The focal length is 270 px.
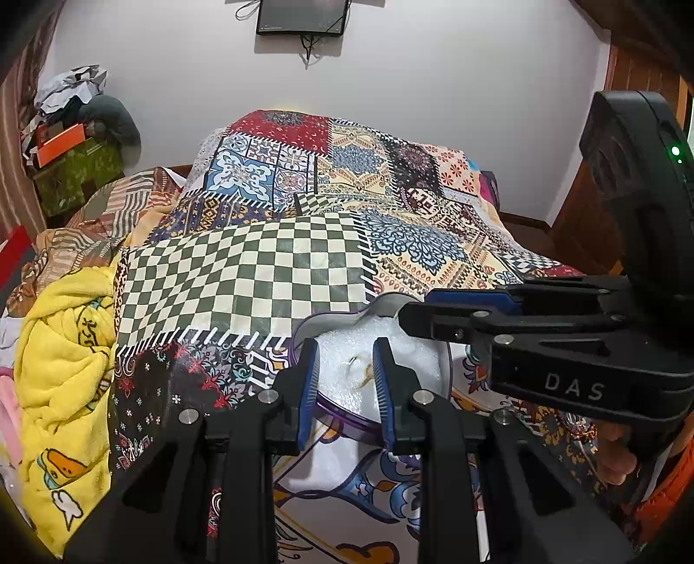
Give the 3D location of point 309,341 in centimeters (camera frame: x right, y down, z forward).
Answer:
(-1.7, 2.8, 11.7)

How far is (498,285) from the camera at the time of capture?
23.9cm

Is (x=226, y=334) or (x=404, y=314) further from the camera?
(x=226, y=334)

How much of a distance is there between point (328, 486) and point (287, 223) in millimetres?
219

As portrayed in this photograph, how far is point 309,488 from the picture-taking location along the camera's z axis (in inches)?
4.31

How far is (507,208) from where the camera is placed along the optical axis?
1.685m

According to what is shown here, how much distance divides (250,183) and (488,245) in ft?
1.510

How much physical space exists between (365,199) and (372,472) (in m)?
0.453

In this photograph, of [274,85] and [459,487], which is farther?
[274,85]

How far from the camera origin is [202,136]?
111.3cm

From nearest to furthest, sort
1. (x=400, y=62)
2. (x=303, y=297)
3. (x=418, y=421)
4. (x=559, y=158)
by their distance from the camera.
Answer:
(x=418, y=421), (x=303, y=297), (x=400, y=62), (x=559, y=158)

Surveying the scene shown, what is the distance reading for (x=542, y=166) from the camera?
1414 millimetres

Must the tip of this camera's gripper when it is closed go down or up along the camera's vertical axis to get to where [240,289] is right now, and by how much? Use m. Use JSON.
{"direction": "up", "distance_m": 0.028}

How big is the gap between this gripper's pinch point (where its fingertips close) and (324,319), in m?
0.039

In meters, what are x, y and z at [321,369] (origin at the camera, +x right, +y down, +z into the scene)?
(-0.015, 0.053, 0.149)

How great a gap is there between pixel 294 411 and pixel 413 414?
0.036 meters

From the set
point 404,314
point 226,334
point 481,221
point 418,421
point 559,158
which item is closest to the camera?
point 418,421

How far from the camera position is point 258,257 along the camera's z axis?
21.0 cm

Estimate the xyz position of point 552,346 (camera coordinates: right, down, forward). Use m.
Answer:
(0.069, 0.023, 0.069)

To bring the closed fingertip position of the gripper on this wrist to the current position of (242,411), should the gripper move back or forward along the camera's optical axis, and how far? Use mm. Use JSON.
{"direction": "back", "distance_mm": 61}

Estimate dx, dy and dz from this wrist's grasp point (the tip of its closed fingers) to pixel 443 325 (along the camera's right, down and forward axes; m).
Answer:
(0.045, -0.014, -0.013)

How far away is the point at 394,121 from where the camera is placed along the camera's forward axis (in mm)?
1220

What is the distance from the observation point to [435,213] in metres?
0.538

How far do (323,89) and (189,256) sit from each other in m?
1.240

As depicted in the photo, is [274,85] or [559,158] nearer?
[274,85]

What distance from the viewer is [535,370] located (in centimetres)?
6.1

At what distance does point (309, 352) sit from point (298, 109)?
136.6 centimetres
